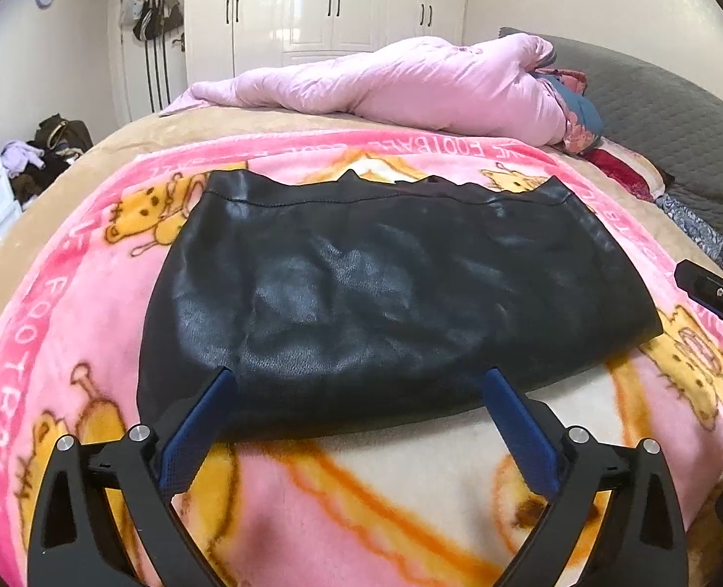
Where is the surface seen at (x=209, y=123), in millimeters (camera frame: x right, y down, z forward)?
(-485, -541, 774)

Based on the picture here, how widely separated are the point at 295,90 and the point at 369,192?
0.776 m

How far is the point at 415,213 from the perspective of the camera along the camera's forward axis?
0.259 metres

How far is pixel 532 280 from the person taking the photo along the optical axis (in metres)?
0.220

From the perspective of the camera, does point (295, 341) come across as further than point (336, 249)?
No

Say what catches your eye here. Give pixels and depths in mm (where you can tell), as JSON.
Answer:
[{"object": "pink quilt", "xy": [408, 90], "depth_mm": 668}, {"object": "pink cartoon blanket", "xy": [61, 318]}, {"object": "black leather garment", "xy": [388, 288], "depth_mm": 203}, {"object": "grey headboard", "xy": [679, 105]}]

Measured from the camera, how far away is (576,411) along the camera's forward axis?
170mm

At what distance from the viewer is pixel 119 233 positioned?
292 millimetres

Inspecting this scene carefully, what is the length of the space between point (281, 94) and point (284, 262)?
0.910 metres

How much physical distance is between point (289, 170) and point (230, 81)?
106.5cm

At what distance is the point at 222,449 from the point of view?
149 mm

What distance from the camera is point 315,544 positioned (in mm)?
114

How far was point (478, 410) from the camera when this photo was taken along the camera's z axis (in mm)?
178

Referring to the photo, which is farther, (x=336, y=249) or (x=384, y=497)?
(x=336, y=249)

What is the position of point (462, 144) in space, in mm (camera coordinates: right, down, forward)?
(212, -308, 555)

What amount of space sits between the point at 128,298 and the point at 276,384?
19.3 centimetres

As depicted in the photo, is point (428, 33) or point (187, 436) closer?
point (187, 436)

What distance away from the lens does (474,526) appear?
12.1cm
